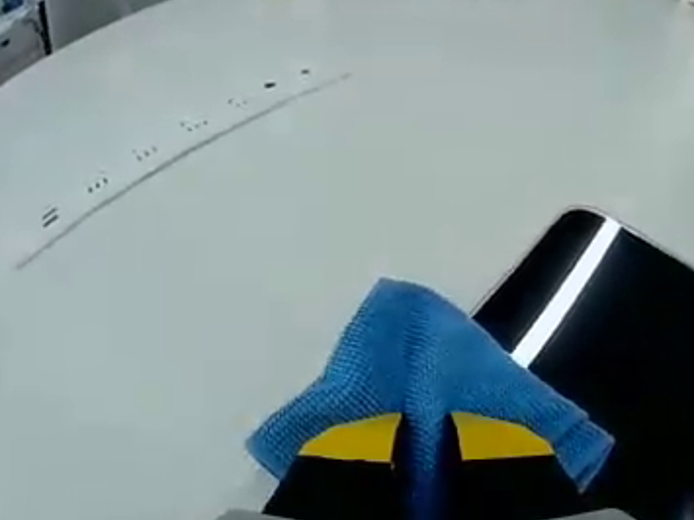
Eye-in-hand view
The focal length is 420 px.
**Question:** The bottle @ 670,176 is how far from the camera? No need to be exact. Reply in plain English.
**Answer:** I can't answer that: there isn't a bottle in the photo.

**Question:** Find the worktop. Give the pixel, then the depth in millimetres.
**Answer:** 253,208, 217 mm

